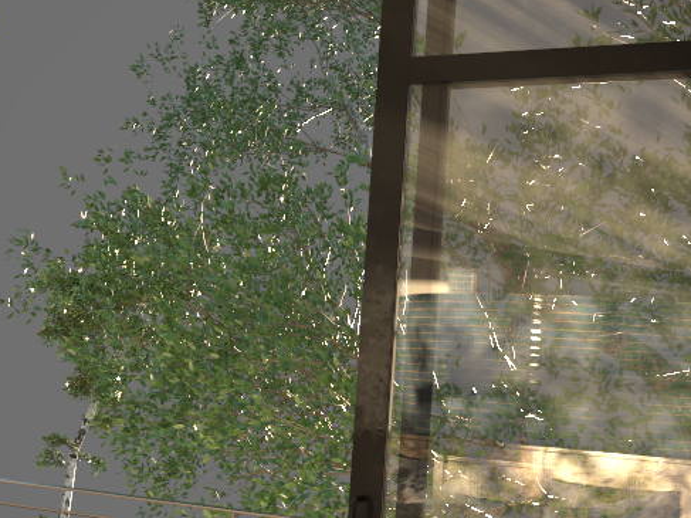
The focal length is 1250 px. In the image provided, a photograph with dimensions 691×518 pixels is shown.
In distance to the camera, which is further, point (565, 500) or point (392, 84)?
point (392, 84)

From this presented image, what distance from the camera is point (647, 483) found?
2.62 meters

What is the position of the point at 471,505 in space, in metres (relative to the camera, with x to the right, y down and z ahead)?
(0.29, 0.56, 2.82)

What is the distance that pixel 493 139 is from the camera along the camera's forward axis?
2.88 meters

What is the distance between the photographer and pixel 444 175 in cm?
294

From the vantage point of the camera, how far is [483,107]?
2.91 metres

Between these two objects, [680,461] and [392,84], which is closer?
[680,461]

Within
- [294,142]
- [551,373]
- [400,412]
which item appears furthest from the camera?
[294,142]

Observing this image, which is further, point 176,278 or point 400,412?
point 176,278

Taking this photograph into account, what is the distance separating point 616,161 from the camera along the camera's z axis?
273cm

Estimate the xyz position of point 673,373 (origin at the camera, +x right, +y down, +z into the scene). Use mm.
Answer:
(695, 244, 2615)

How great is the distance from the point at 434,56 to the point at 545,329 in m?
0.71

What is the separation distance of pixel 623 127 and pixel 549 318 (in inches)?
17.9

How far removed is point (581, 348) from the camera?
273 centimetres

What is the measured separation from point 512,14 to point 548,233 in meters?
0.52

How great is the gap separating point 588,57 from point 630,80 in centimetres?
11

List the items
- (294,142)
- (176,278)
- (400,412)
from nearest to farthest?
1. (400,412)
2. (294,142)
3. (176,278)

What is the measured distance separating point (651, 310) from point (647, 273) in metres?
0.08

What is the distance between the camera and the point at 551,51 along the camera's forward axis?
2827 millimetres

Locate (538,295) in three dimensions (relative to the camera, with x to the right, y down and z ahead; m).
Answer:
(0.43, 0.08, 2.79)

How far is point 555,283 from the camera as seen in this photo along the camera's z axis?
2.77 m

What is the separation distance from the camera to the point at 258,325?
8570mm

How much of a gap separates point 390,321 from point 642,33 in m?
0.88
